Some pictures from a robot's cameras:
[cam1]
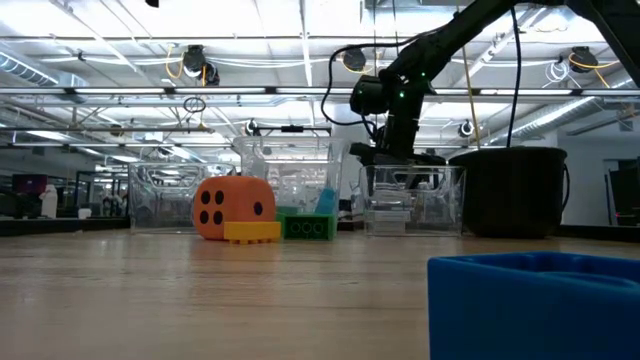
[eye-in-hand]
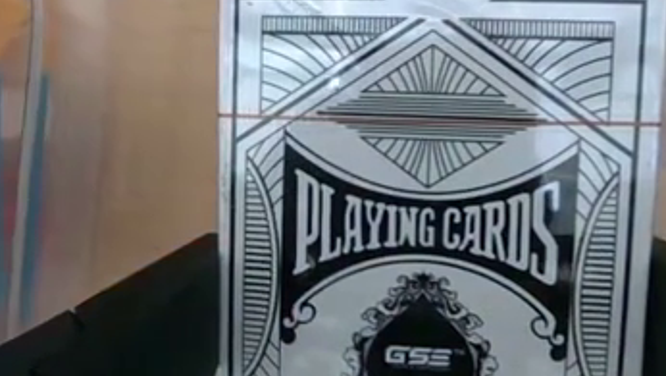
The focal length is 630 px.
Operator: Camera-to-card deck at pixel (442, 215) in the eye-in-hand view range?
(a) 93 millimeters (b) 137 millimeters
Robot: (a) 93 millimeters
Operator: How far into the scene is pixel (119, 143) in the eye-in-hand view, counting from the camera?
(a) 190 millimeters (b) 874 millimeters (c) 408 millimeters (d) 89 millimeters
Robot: (a) 190 millimeters
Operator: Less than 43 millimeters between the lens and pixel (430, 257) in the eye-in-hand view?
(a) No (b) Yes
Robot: (a) No
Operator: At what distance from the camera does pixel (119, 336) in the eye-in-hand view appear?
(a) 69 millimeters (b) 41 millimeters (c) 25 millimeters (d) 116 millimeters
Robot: (a) 69 millimeters
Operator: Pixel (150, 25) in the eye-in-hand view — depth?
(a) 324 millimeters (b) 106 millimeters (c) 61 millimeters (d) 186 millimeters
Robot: (d) 186 millimeters
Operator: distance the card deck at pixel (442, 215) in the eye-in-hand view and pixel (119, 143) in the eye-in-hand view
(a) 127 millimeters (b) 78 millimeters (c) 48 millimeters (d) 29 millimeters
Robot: (a) 127 millimeters
